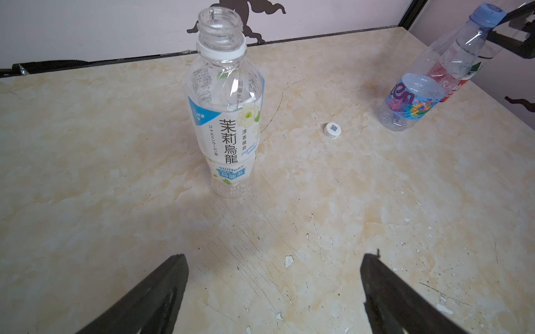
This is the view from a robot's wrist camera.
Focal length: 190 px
Working rightmost-first in the camera view, which should be grasped before the other, the white cap seen at [331, 130] or the bottle seen at [223, 81]?
Answer: The white cap
If the bottle seen at [223, 81] were shoved sideways into the white cap seen at [331, 130], which side of the bottle seen at [223, 81] would take the hit, right or left, as the camera sees it?
Answer: Right
Rebuilding this photo as paper cutout layers, should the white cap seen at [331, 130] be placed behind the bottle seen at [223, 81]?
Answer: Yes
